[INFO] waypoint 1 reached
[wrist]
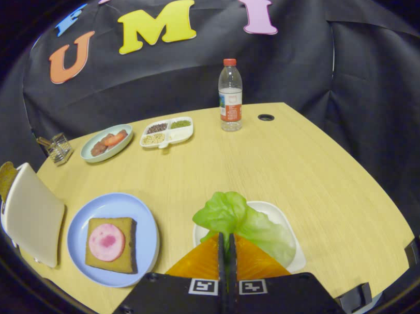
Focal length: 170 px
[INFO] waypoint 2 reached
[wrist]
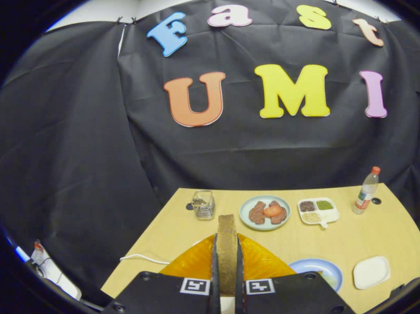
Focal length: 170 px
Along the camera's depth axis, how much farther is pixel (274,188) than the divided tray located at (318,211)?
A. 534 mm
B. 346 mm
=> B. 346 mm
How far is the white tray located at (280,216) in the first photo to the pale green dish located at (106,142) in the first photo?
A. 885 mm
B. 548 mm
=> B. 548 mm
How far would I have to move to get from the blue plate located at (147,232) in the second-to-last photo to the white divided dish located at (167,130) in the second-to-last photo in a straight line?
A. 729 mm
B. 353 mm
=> B. 353 mm
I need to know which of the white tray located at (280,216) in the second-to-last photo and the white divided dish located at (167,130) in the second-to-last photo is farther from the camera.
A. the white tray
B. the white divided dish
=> B. the white divided dish
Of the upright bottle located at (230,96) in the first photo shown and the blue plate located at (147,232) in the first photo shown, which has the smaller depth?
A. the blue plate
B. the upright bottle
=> A. the blue plate
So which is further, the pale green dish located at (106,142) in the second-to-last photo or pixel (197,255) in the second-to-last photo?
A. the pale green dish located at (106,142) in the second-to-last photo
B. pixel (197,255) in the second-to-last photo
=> A. the pale green dish located at (106,142) in the second-to-last photo
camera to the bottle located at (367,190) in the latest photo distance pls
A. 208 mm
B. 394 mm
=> B. 394 mm
